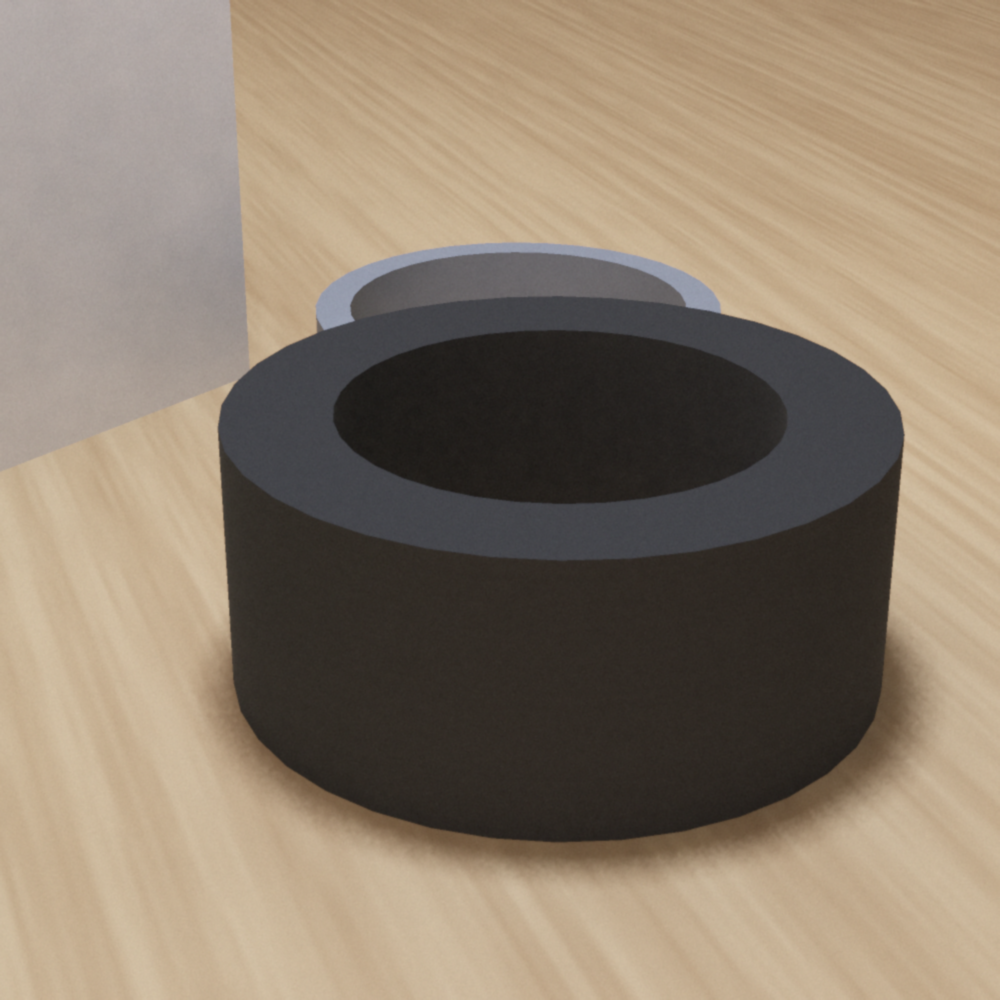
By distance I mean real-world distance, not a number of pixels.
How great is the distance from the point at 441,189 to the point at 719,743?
1.150 feet

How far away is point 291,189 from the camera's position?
0.63 meters

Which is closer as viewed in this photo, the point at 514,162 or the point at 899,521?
the point at 899,521

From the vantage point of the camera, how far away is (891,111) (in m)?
0.72

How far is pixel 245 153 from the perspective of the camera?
26.24 inches

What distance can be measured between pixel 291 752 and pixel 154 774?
0.073ft

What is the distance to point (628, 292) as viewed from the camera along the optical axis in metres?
0.49

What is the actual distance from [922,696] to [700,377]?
2.72 inches

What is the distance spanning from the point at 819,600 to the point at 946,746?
0.143ft

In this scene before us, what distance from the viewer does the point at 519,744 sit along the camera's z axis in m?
0.30

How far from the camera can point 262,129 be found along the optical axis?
69.4 centimetres

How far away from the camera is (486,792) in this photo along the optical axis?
0.31 m

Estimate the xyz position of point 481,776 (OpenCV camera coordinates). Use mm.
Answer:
(-3, 42, 307)

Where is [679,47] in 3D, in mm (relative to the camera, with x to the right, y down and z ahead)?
(71, -180, 810)

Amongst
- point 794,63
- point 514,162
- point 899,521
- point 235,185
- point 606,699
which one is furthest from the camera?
point 794,63

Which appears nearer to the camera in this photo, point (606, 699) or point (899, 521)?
point (606, 699)

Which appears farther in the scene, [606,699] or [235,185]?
[235,185]

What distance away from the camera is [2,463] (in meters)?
0.43

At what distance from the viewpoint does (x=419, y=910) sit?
0.29m

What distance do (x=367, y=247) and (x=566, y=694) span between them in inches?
11.75

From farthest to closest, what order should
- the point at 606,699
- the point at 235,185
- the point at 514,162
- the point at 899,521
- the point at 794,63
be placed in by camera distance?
1. the point at 794,63
2. the point at 514,162
3. the point at 235,185
4. the point at 899,521
5. the point at 606,699

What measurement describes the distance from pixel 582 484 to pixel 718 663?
0.09 m

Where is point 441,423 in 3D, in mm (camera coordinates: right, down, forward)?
(-11, -14, 377)
